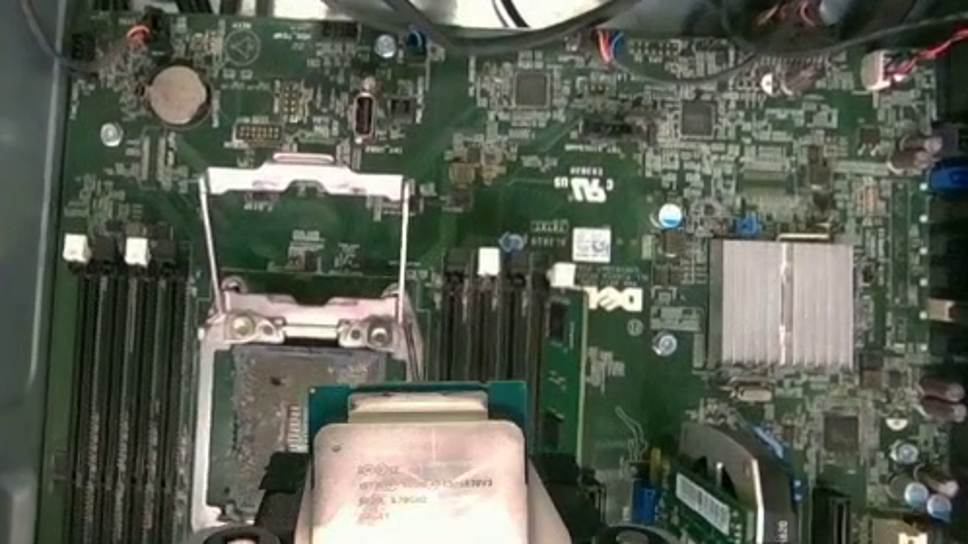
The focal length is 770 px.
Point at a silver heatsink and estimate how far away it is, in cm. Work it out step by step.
Location: (782, 296)
Opposite edges: (710, 306), (854, 306)
Apparent size = 854 - 710 = 144 px
Actual size ~ 4.7 cm
Depth = focal length * actual size / apparent size = 770 * 4.7 / 144 = 25.1 cm
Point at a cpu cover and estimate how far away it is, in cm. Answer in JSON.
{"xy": [306, 179], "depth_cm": 25.5}
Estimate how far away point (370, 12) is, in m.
0.28
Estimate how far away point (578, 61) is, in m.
0.27
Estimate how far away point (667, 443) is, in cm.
26.0
